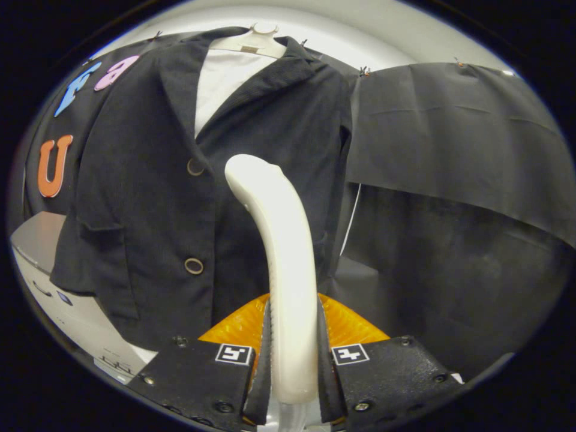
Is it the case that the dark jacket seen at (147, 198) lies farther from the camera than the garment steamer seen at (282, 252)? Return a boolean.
true
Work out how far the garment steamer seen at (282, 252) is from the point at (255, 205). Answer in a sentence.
A straight line from the garment steamer seen at (282, 252) to the point at (255, 205) would be 39 mm long.
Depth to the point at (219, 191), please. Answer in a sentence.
The photo places the point at (219, 191) at a depth of 176 mm.
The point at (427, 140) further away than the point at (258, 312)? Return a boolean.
true
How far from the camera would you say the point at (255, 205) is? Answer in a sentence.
Relative to the camera, the point at (255, 205) sits at a depth of 127 mm.
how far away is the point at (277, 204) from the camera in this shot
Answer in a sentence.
The camera is separated from the point at (277, 204) by 125 mm.
